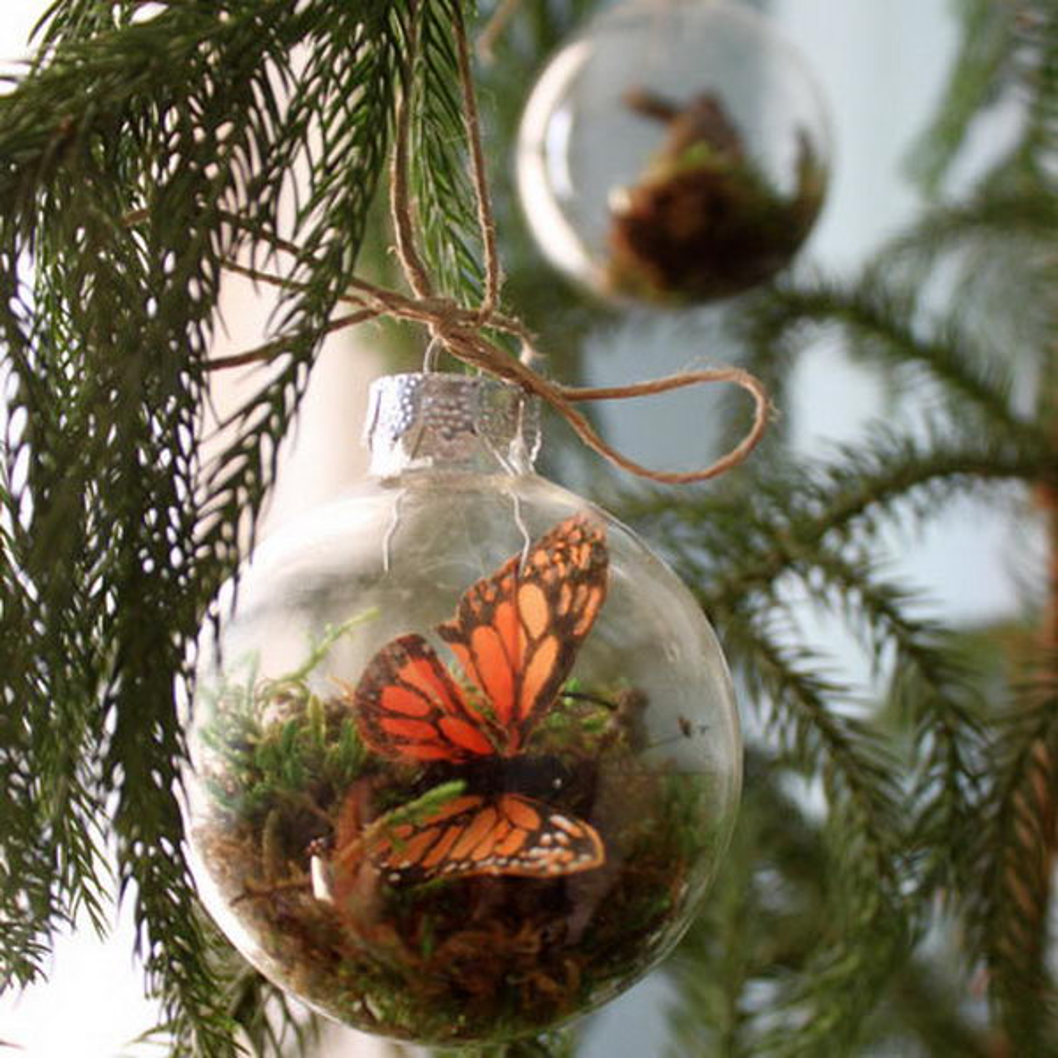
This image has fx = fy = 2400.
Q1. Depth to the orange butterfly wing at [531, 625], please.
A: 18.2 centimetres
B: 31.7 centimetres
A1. B: 31.7 centimetres

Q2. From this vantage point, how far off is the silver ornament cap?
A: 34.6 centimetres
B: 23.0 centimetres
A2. A: 34.6 centimetres

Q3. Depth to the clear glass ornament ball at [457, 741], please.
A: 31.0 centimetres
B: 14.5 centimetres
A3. A: 31.0 centimetres

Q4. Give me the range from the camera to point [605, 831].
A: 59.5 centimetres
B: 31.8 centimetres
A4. B: 31.8 centimetres

